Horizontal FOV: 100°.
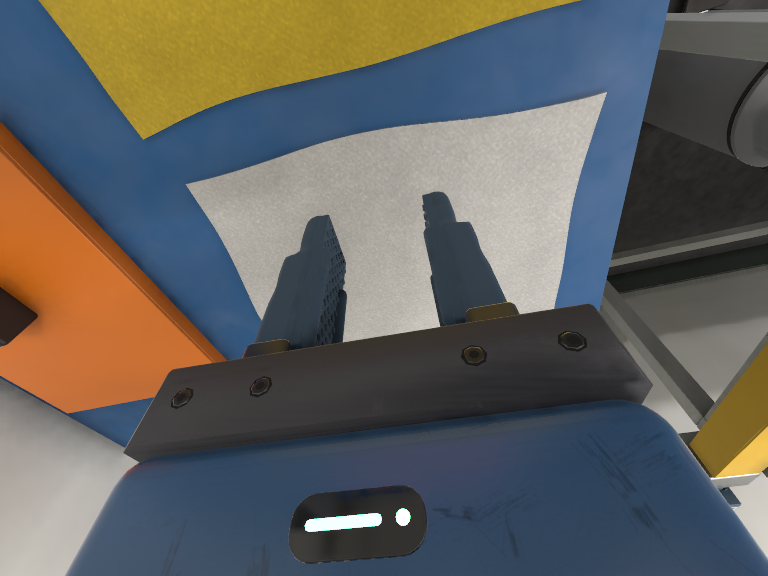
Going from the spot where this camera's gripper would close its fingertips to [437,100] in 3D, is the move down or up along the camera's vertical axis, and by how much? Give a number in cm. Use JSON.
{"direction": "up", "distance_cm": 7.7}

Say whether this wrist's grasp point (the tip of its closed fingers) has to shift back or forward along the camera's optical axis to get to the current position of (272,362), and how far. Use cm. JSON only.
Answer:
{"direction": "back", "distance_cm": 8.1}

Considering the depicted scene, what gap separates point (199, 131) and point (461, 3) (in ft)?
0.504

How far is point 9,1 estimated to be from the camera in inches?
5.88

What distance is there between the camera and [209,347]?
301mm

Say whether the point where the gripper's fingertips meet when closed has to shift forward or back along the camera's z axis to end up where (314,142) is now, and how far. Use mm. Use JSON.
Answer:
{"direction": "forward", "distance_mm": 41}

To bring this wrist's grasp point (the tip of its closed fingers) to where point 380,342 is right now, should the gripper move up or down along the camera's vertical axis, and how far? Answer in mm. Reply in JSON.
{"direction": "down", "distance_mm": 38}

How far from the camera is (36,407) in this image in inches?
14.09

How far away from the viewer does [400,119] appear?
0.185 m

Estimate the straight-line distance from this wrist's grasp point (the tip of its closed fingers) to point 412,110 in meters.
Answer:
0.082

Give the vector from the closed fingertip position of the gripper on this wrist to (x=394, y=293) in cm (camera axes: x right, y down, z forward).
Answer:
(1.0, 3.1, 11.8)

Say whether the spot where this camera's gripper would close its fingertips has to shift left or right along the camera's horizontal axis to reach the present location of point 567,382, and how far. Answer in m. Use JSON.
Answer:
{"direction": "right", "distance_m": 0.032}

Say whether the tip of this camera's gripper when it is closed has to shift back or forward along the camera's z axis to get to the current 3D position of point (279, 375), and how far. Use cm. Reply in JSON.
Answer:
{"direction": "back", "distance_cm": 8.4}

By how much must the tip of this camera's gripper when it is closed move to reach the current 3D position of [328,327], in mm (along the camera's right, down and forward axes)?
(-18, 40, -38)

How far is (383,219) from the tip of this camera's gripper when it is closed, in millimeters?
77

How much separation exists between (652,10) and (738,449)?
0.720 metres

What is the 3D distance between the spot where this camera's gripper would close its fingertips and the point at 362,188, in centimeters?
7.1

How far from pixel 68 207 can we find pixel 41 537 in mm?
375

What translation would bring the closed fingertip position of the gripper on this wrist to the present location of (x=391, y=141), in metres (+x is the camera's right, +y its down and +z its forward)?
(0.006, -0.060, 0.040)

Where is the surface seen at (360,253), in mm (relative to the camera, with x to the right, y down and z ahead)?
(-18, -26, 242)
